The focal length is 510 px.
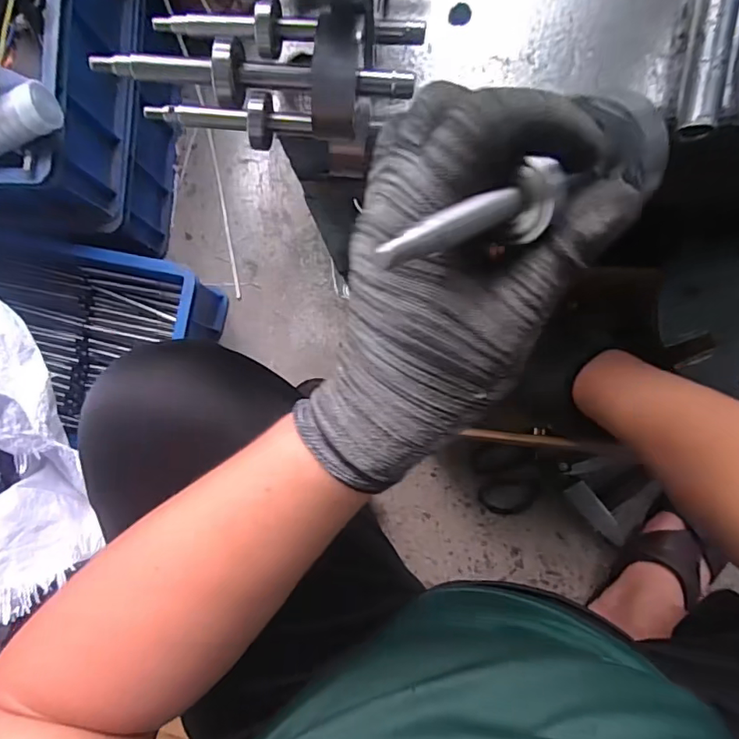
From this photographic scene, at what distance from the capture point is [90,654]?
0.754ft

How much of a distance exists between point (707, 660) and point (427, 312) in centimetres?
39.9

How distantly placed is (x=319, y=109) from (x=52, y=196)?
54.2 cm

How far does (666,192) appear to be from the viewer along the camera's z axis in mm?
535

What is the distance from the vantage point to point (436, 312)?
7.43 inches

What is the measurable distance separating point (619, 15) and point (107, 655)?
456 mm

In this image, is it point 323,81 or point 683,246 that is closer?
point 323,81

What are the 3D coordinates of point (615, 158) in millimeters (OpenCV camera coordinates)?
(92, -78, 216)

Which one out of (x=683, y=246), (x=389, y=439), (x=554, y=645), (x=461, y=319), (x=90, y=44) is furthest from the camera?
(x=90, y=44)

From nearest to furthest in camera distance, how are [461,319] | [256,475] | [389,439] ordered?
[461,319], [389,439], [256,475]

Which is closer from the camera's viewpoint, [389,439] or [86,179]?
[389,439]

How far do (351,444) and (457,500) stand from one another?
0.596 m

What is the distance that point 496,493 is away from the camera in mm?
763

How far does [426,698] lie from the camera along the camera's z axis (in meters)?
0.269

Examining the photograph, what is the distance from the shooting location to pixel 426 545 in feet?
2.516

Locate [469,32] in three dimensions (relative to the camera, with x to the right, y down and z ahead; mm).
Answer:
(58, -203, 347)

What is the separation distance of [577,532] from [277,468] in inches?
25.39

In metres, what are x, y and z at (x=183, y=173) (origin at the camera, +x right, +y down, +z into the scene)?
(-0.305, -0.305, 0.830)

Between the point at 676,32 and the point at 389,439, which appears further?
the point at 676,32

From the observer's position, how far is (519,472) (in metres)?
0.753

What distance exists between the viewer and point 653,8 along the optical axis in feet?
1.122

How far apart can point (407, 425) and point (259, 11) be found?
0.857 feet

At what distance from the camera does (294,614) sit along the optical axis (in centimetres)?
34.4
